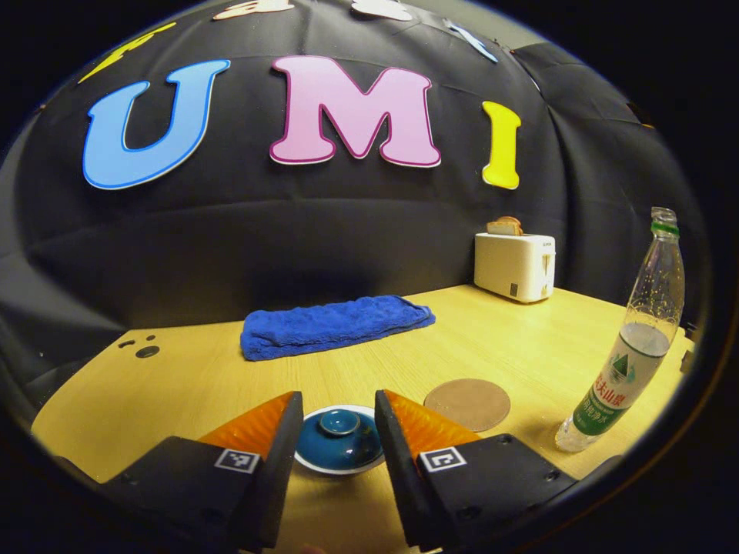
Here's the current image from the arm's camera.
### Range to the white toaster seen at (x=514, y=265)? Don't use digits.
Fifty-one centimetres.

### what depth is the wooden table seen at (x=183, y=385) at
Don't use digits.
Twenty-four centimetres.

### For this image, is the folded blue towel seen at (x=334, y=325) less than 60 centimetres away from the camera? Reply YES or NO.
YES.

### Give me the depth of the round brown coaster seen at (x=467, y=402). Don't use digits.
Twenty-two centimetres.

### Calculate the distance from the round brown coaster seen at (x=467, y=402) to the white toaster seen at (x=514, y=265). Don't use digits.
Forty-one centimetres.

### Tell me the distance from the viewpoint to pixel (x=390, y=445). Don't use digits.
Eight centimetres.

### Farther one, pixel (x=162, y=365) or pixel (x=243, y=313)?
Pixel (x=243, y=313).

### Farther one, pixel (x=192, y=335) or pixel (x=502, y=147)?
Pixel (x=502, y=147).

